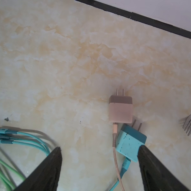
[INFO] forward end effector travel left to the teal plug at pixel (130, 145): 6.0cm
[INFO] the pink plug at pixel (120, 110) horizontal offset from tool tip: 3.9cm to the right
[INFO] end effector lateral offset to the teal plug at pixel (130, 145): 5.4cm to the right
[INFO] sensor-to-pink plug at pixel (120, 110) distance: 19.0cm
